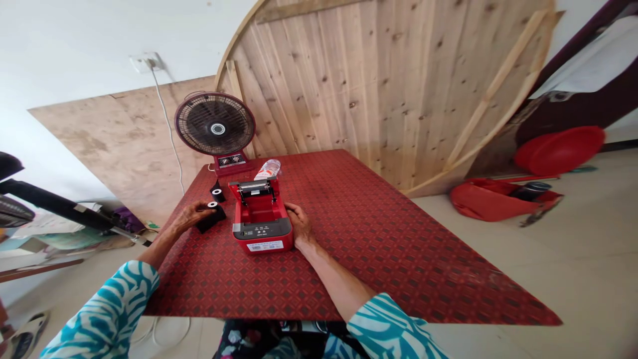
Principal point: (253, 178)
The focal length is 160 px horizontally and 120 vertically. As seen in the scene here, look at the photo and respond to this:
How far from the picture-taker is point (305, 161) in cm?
71.4

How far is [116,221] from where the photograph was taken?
4.513 ft

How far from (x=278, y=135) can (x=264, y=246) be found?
2.480 ft

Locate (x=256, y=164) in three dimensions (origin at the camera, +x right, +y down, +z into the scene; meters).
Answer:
(0.013, -0.085, 0.754)

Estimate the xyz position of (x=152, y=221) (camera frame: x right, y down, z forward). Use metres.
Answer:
(-0.838, 0.477, 1.326)

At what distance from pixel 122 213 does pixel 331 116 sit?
1760 millimetres

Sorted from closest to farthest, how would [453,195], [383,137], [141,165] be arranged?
[383,137] < [141,165] < [453,195]

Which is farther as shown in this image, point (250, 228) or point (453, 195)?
point (453, 195)

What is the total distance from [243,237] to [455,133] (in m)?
1.509

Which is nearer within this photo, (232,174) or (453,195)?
(232,174)

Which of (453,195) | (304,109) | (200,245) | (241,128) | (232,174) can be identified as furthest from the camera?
(453,195)

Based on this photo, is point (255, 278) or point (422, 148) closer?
point (255, 278)

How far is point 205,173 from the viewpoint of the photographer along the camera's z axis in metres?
0.777

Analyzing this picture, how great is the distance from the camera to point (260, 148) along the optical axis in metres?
0.922

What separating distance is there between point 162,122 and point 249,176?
633 mm

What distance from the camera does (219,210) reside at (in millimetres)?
473

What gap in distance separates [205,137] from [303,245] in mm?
558

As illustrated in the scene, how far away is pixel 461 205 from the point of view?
120.4 cm

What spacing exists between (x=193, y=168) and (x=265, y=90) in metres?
0.705

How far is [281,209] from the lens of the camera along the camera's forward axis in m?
0.387

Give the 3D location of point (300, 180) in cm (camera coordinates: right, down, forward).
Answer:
(17.4, 1.3, 60.0)

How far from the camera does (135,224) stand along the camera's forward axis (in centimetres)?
135.2

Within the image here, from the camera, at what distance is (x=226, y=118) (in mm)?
582
